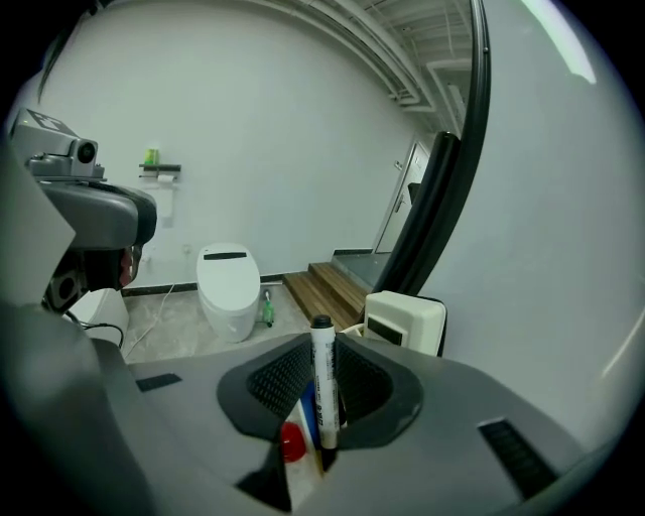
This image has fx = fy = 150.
Q1. Check which of the white toilet at (231, 286) and pixel (187, 276) is farther from the camera. Tell me briefly.
A1. Looking at the white toilet at (231, 286) and pixel (187, 276), the one further back is pixel (187, 276).

Q2. What is the depth value of pixel (269, 122)? Tell me briefly.
A2. The range from the camera to pixel (269, 122) is 0.97 m.

Q3. From where the camera is, is the green bottle at (267, 308) the more distant one compared to the wooden step at (328, 286)? Return a boolean.
A3. false

Q4. How far into the scene is pixel (364, 141), counting from the camera? Tell me briefly.
A4. Measured from the camera, pixel (364, 141) is 1.50 m away.

